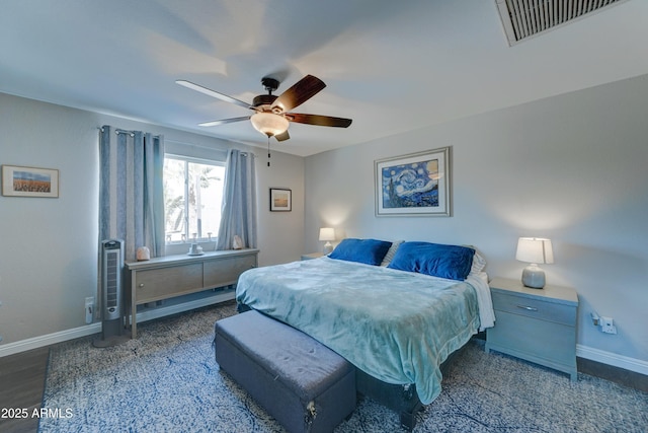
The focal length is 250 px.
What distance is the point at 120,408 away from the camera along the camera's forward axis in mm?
1783

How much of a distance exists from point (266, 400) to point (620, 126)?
11.8ft

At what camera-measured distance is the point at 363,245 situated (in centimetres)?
357

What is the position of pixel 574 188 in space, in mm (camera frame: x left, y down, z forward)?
(-2375, -269, 2408)

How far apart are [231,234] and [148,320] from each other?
1501 millimetres

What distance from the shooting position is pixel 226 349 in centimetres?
207

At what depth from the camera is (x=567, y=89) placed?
2.38 meters

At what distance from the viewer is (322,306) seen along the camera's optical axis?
6.39ft

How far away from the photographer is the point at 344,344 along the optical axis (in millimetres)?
1723

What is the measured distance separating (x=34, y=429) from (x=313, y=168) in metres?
4.35

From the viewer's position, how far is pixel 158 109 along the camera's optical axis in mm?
2785

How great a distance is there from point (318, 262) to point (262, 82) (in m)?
2.26

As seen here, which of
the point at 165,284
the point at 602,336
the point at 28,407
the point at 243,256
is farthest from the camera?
the point at 243,256

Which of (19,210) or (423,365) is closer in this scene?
(423,365)

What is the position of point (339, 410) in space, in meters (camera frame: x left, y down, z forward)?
(-0.10, 1.20, 1.58)

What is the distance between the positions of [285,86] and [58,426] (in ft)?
9.62

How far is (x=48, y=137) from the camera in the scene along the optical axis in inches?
104

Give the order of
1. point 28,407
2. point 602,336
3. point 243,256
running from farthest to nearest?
point 243,256 → point 602,336 → point 28,407

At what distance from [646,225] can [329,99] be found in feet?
9.64

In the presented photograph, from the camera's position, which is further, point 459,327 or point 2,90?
point 2,90

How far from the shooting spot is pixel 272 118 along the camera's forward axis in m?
2.05

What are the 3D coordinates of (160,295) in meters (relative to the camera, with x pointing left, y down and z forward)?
(1.92, 0.93, 2.98)

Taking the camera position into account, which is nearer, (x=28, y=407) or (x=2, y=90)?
(x=28, y=407)
